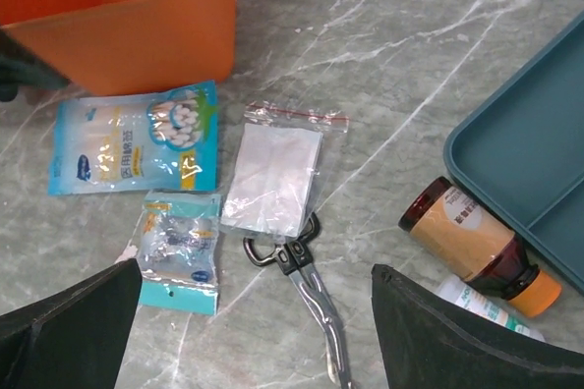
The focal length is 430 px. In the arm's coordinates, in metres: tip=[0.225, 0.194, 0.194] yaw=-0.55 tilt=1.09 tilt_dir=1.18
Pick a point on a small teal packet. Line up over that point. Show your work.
Small teal packet: at (175, 258)
Spot straight below the gripper: (332, 288)
Offset right in the picture ≈ -0.128 m
Offset up in the picture ≈ 0.025 m
Picture right, in the arm's axes = (cos(yaw), sin(yaw)) = (cos(-0.55), sin(-0.55)) = (0.853, -0.523)
Picture up, in the arm's axes = (-sin(yaw), cos(yaw)) = (0.523, 0.853)
Move = offset right × picture right + offset up × picture up = -0.128 × (0.853, -0.523) + 0.025 × (0.523, 0.853) = (-0.096, 0.088) m
Target = tip + move = (0.225, 0.194) + (-0.096, 0.088) = (0.129, 0.282) m
Length of the move = √((-0.096)² + 0.088²) = 0.130 m
Lined up already (within 0.02 m)? 0.130 ≥ 0.02, so no
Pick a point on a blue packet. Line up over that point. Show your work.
Blue packet: at (134, 140)
Spot straight below the gripper: (332, 288)
Offset right in the picture ≈ -0.169 m
Offset up in the picture ≈ 0.129 m
Picture right, in the arm's axes = (cos(yaw), sin(yaw)) = (cos(-0.55), sin(-0.55)) = (0.853, -0.523)
Picture up, in the arm's axes = (-sin(yaw), cos(yaw)) = (0.523, 0.853)
Move = offset right × picture right + offset up × picture up = -0.169 × (0.853, -0.523) + 0.129 × (0.523, 0.853) = (-0.077, 0.198) m
Target = tip + move = (0.225, 0.194) + (-0.077, 0.198) = (0.148, 0.392) m
Length of the move = √((-0.077)² + 0.198²) = 0.212 m
Lined up already (within 0.02 m)? 0.212 ≥ 0.02, so no
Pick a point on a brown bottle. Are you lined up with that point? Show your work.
Brown bottle: at (446, 222)
Spot straight below the gripper: (332, 288)
Offset right in the picture ≈ 0.079 m
Offset up in the picture ≈ 0.039 m
Picture right, in the arm's axes = (cos(yaw), sin(yaw)) = (cos(-0.55), sin(-0.55)) = (0.853, -0.523)
Picture up, in the arm's axes = (-sin(yaw), cos(yaw)) = (0.523, 0.853)
Move = offset right × picture right + offset up × picture up = 0.079 × (0.853, -0.523) + 0.039 × (0.523, 0.853) = (0.088, -0.008) m
Target = tip + move = (0.225, 0.194) + (0.088, -0.008) = (0.313, 0.186) m
Length of the move = √(0.088² + (-0.008)²) = 0.088 m
Lined up (within 0.02 m)? 0.088 ≥ 0.02, so no
